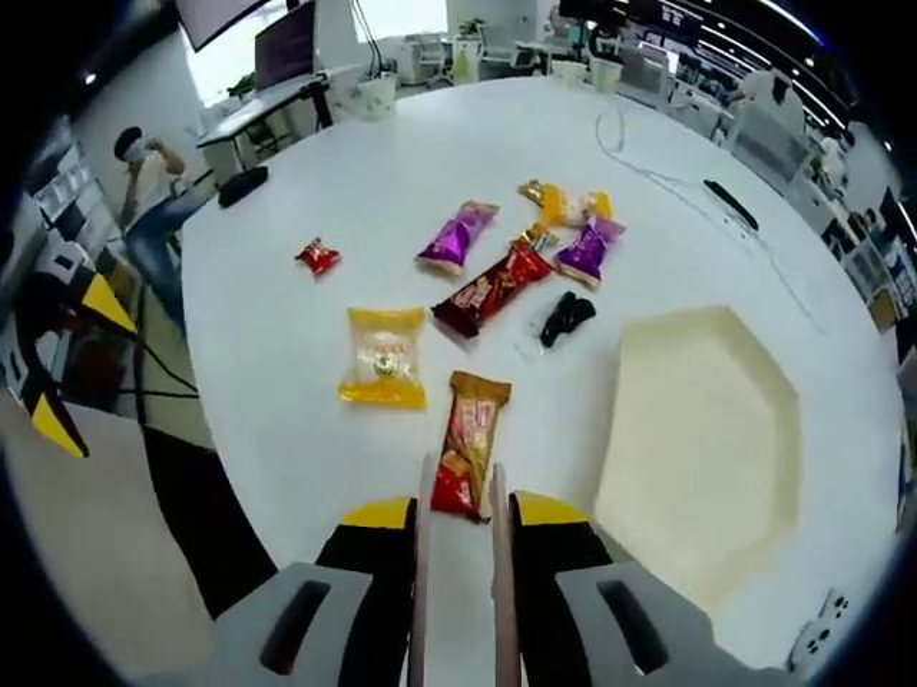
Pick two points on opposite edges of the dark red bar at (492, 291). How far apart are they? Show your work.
True size: about 2.8 cm
Edges: (480, 275), (504, 305)
Size in the image = sqrt((504 - 480)^2 + (305 - 275)^2) = 38 px
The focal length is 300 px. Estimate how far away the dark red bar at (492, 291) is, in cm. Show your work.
Distance = focal length * true size / size in the image = 300 * 2.8 / 38 = 22.1 cm
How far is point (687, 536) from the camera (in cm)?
12.7
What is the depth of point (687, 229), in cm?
26.0
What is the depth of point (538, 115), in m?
0.413
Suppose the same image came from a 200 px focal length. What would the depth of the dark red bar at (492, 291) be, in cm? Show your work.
Distance = focal length * true size / size in the image = 200 * 2.8 / 38 = 14.7 cm
